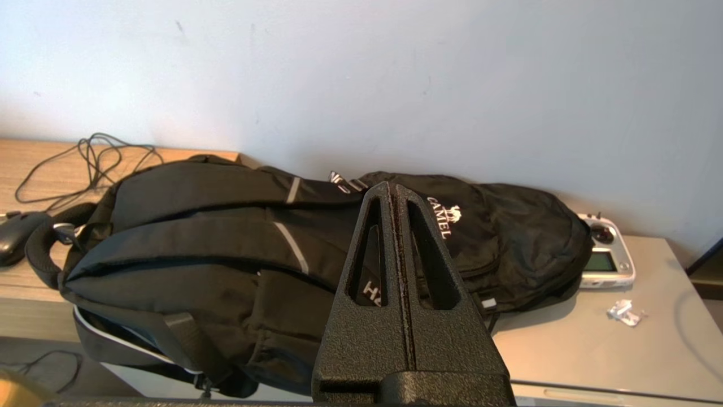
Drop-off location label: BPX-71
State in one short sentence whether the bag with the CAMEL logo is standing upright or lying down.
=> It is lying down.
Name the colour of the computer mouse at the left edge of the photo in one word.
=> Black
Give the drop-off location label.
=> It is BPX-71.
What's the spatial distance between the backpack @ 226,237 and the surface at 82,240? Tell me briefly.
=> Roughly 23.6 centimetres in a straight line.
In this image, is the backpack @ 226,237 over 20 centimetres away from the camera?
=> Yes
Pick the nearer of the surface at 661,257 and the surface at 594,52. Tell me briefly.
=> the surface at 594,52
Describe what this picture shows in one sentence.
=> Black bags lie across a wooden surface and a pale cabinet top against a plain wall, with a mouse and cable on the left, a white device with a small screen on the right, and a black gripper in the foreground.
